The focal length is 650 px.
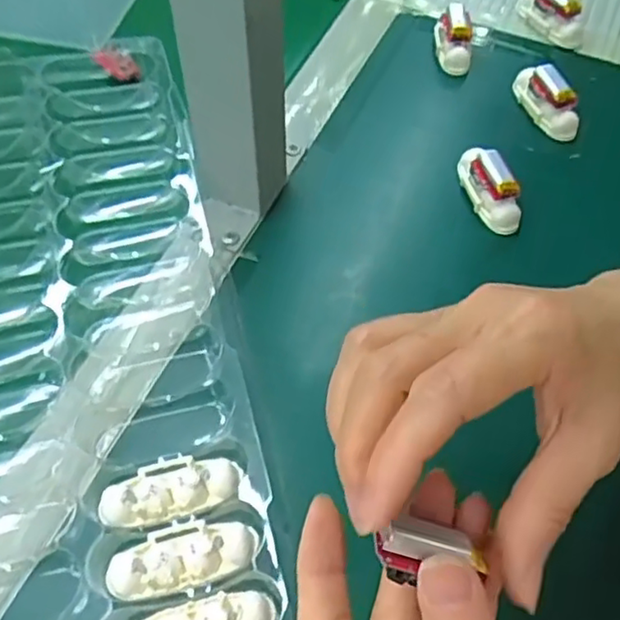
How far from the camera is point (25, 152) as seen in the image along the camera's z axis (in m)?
0.413

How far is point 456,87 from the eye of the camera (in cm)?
47.6

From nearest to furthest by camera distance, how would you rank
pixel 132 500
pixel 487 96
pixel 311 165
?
pixel 132 500
pixel 311 165
pixel 487 96

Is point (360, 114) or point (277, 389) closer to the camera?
point (277, 389)

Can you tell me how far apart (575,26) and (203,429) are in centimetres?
39.6

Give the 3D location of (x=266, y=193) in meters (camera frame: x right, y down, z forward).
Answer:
(-0.026, -0.070, 0.397)

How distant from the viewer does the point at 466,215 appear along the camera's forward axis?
40.6 centimetres

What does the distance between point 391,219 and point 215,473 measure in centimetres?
19.3

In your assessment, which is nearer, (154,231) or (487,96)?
(154,231)

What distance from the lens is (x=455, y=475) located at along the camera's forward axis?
8.04 inches

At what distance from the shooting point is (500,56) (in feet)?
1.619

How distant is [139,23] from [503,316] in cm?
38.6

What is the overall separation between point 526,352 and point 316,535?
92mm

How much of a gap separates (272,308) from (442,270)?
0.104 metres

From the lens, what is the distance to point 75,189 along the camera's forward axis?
0.400 metres

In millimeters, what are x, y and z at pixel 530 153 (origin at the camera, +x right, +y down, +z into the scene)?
(147, -104, 435)

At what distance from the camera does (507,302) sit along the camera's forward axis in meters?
0.200

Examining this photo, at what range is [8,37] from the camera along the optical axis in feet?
1.680

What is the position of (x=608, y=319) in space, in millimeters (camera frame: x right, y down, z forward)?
(97, 3, 209)

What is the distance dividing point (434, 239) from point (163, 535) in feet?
0.755

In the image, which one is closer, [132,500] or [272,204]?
[132,500]

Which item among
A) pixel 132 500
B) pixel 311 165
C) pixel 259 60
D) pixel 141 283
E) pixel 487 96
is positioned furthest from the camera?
pixel 487 96

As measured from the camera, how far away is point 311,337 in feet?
1.155
